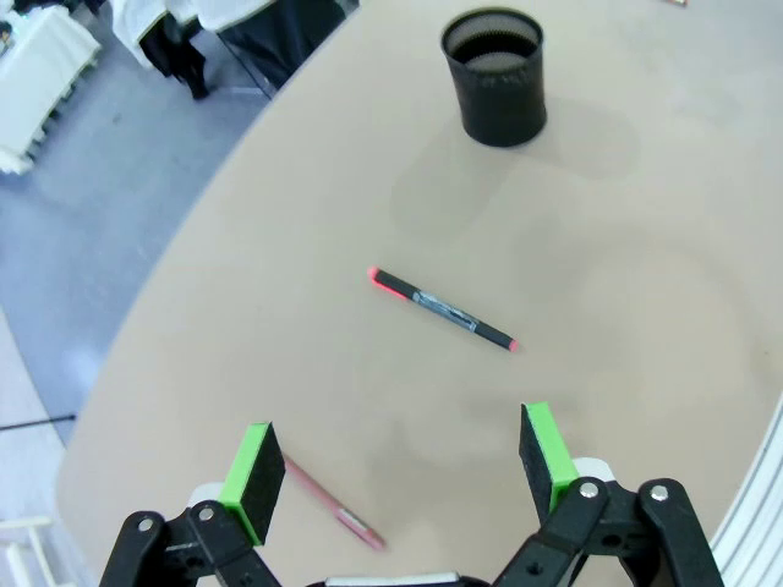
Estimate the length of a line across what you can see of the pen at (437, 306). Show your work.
Actual size ≈ 13.7 cm
Endpoints: (369, 272), (516, 346)
Size in the image = √((516 - 369)² + (346 - 272)²) = 165 px
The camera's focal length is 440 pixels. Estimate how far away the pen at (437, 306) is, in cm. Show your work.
Depth = focal length × actual size / size in the image = 440 × 13.7 / 165 = 36.5 cm
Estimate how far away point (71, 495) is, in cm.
42.7
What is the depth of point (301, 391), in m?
0.38
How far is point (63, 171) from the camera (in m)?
2.42
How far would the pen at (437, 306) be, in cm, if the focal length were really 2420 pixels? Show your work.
Depth = focal length × actual size / size in the image = 2420 × 13.7 / 165 = 200.9 cm
